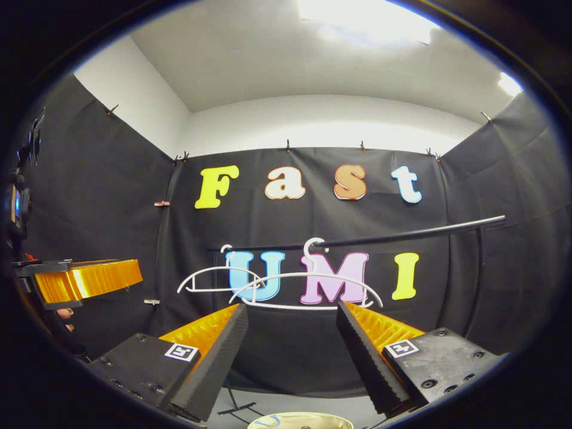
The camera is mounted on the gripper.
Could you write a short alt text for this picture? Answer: A fisheye view from a gripper facing white hangers and colourful letters on a black curtain.
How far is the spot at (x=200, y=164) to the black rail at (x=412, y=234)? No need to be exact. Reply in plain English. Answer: Close to 127 cm.
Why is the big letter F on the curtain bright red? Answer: It isn't red; it's yellow.
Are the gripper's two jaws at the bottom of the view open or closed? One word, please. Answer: Open
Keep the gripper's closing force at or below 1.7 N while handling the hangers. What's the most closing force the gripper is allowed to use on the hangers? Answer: 1.7 N
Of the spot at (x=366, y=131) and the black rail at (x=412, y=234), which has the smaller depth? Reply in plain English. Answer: The black rail at (x=412, y=234) is in front.
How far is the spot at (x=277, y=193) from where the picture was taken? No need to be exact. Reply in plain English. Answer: Looks like 103 cm.
